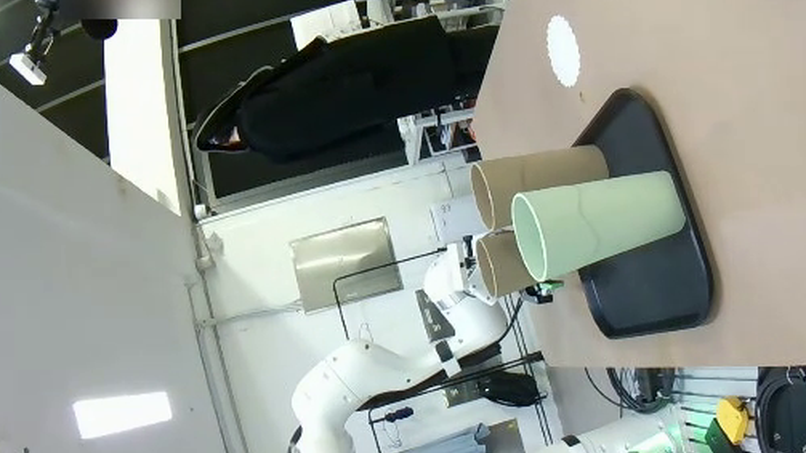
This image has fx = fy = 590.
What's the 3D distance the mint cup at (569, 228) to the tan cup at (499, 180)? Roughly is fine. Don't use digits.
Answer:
seventeen centimetres
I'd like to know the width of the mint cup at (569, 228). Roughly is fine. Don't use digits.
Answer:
seven centimetres
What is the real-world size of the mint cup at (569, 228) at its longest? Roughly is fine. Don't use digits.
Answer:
seventeen centimetres
